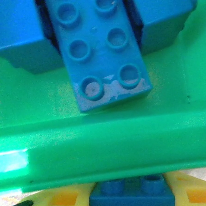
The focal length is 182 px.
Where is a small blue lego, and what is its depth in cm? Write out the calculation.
Position in the image: (131, 204)
Edges: (90, 198), (174, 198)
Size in the image = 174 - 90 = 84 px
True size ≈ 3.0 cm
Depth = focal length × true size / size in the image = 182 × 3.0 / 84 = 6.5 cm
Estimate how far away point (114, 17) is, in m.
0.074
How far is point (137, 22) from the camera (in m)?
0.072
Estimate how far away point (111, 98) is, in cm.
7.3
